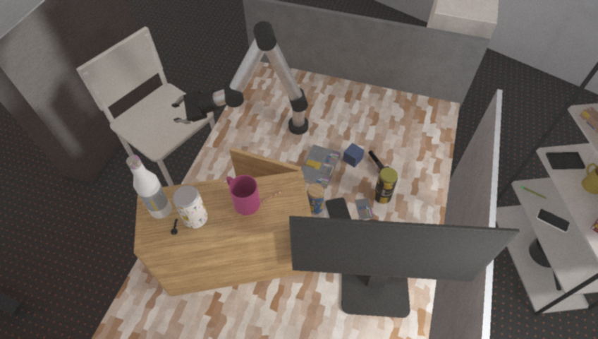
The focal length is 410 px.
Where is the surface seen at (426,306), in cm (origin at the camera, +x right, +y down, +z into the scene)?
(41.4, 44.4, 132.3)

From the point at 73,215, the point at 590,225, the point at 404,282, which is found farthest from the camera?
the point at 73,215

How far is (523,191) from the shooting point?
2.173 meters

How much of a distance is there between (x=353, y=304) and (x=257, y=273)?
1.074 ft

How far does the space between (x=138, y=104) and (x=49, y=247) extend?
0.964 meters

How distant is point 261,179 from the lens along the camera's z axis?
120.1 cm

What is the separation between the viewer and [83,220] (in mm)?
2444

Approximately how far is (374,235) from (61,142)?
78.06 inches

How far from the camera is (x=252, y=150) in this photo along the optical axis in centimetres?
170.1

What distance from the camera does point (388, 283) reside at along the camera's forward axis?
1358mm

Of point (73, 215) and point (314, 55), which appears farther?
point (73, 215)

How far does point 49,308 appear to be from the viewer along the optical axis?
2.145 m

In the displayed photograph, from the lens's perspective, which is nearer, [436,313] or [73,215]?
[436,313]

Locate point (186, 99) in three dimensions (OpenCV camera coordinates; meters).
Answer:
(-0.412, -0.255, 1.497)

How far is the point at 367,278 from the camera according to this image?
135.7cm

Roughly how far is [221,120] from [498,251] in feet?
3.980

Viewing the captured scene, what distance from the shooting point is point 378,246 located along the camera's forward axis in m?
1.073

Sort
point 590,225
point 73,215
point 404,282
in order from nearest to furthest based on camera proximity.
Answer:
point 404,282
point 590,225
point 73,215

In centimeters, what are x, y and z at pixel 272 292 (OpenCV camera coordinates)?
(-8.8, 40.8, 135.5)

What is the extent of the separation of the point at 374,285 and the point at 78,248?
1.814m

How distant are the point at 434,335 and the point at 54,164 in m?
2.349

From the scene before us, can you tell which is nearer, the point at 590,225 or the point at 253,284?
the point at 253,284

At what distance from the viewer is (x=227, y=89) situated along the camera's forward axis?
1.436 m
